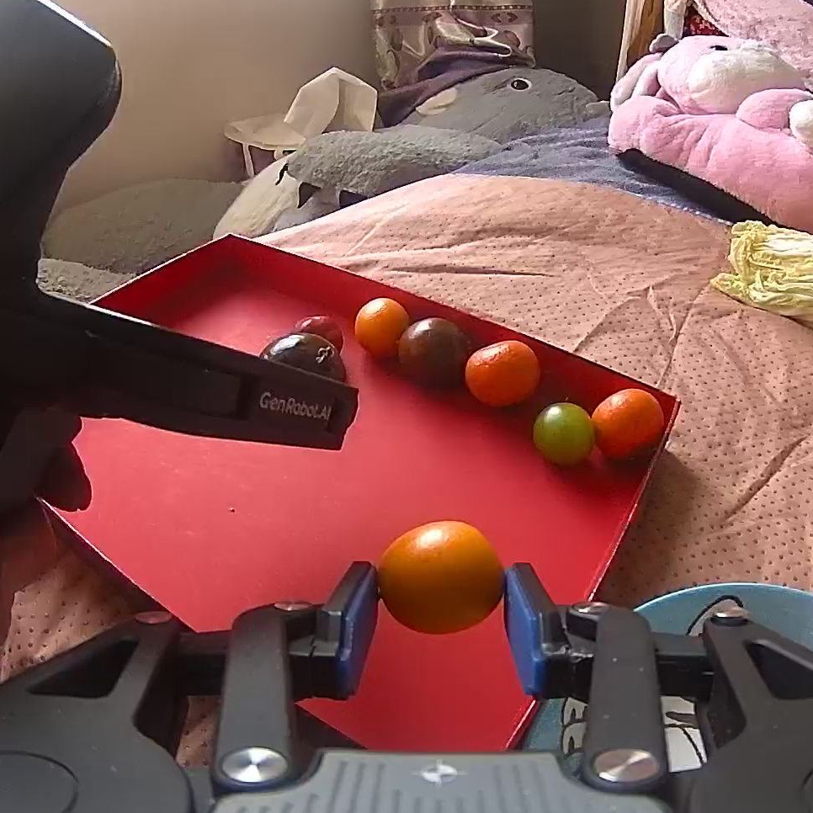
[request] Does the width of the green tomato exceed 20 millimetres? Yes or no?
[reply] yes
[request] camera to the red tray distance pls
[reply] That's 275 millimetres.
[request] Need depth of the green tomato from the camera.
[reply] 306 millimetres.
